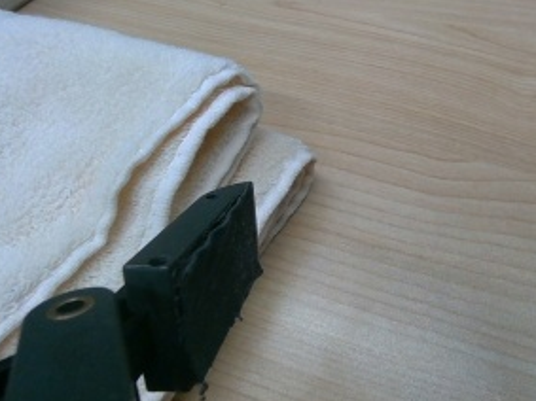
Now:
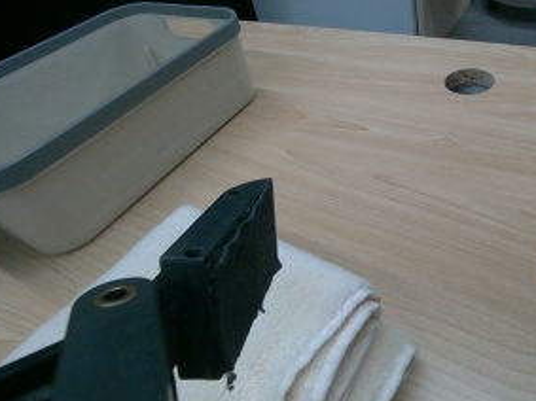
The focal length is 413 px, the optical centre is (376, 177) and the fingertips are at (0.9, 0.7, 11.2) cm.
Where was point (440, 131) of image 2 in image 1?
out of view
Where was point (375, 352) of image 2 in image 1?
[257, 157]
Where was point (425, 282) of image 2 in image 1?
[332, 102]
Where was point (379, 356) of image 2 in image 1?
[262, 161]
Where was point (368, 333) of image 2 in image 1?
[245, 129]
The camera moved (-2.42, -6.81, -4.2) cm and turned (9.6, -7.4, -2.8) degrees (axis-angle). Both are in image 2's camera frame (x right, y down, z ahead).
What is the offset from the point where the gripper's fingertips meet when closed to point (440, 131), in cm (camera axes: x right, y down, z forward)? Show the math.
Match in image 1: out of view, so can't triangulate
Depth by eye ≈ 35.9 cm
Right of the camera = (x - centre x) × depth / focal length = (440 - 376) × 35.9 / 413 = 5.6 cm
Down from the camera = (y - centre y) × depth / focal length = (131 - 177) × 35.9 / 413 = -4.0 cm
From the fingertips = (right, down, depth) - fingertips = (5.6, -4.0, 35.9) - (0.9, 0.7, 11.2) = (4.7, -4.7, 24.7) cm
Would the fingertips close on that exact spot? no
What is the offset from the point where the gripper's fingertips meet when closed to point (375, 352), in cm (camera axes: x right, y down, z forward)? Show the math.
Match in image 1: (257, 157)
Lens distortion: small
With the camera's turn undone = (257, 157) rotated by (-9.6, 7.4, 2.8) degrees = (312, 222)
Parallax in y = 222 - 352 = -130 px
Pixels from centre = 222 - 177 = 45 px
Depth = (focal length × move down - pixels from centre × move ahead) / parallax = (413 × (-6.81) - 45 × (-4.2)) / (-130) = (-2812.53 - (-189)) / (-130) = -2623.53 / (-130) = 20.2 cm
Right of the camera = (x - centre x) × depth / focal length = (375 - 376) × 20.2 / 413 = 0.0 cm
Down from the camera = (y - centre y) × depth / focal length = (352 - 177) × 20.2 / 413 = 8.6 cm
From the fingertips = (right, down, depth) - fingertips = (0.0, 8.6, 20.2) - (0.9, 0.7, 11.2) = (-0.9, 7.9, 9.0) cm
Would the fingertips close on that exact spot? no
